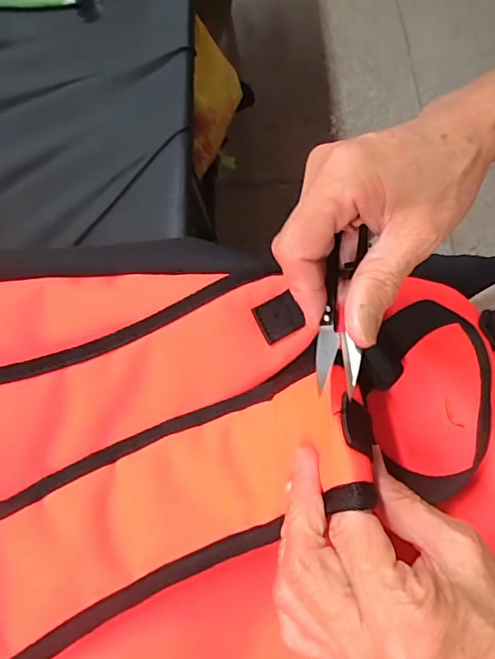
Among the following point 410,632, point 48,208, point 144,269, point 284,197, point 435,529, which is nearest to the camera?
point 410,632

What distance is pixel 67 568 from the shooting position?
26.2 cm

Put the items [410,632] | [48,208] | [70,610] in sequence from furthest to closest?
[48,208], [70,610], [410,632]

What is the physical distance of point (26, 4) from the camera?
1.495ft

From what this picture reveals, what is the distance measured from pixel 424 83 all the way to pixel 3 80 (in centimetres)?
125.3

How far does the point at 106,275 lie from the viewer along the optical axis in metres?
0.33

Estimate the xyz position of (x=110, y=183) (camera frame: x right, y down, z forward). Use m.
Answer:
(-0.103, -0.114, 0.386)

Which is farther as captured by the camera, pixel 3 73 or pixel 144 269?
pixel 3 73

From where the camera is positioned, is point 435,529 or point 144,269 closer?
point 435,529

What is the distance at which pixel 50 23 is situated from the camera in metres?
0.45

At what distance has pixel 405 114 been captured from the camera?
1361 mm

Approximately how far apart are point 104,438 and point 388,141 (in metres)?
0.22

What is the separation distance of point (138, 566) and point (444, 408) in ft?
0.59

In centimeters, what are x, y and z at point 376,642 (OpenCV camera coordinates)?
(4.9, 11.4, 18.7)

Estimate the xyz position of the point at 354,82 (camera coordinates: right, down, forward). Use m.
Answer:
(0.314, -0.726, 1.353)

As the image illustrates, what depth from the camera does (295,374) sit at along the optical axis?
0.975ft

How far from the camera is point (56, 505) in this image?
0.28 meters

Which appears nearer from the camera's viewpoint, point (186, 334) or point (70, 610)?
point (70, 610)

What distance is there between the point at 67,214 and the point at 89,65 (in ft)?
0.50

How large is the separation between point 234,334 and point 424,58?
4.981 ft

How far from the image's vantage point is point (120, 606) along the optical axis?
253 millimetres

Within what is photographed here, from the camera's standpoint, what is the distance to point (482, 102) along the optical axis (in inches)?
8.90

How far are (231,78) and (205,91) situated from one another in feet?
0.38
